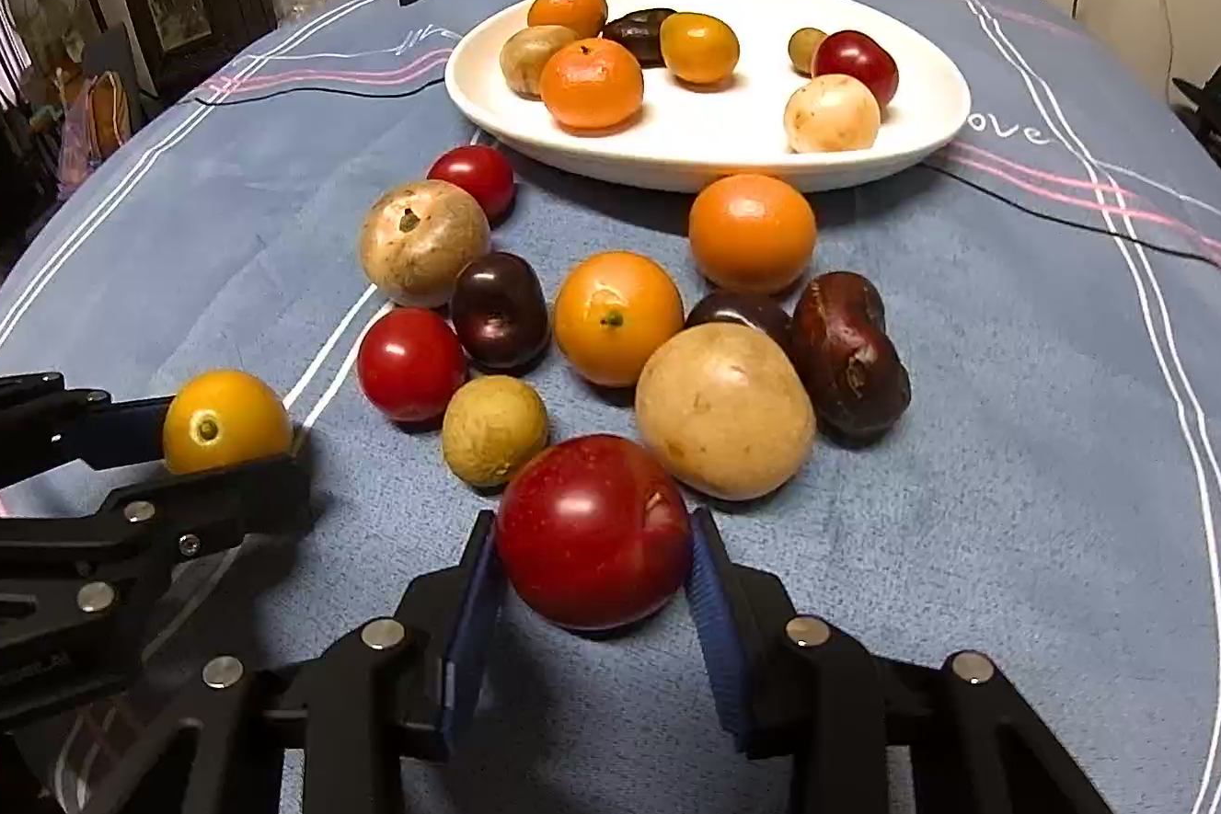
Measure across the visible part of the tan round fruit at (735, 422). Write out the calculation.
Actual size ≈ 3.9 cm
Endpoints: (666, 343), (786, 480)
Size in the image = √((786 - 666)² + (480 - 343)²) = 182 px
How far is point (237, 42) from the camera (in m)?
1.110
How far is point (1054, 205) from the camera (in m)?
0.191
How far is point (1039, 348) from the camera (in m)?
0.147
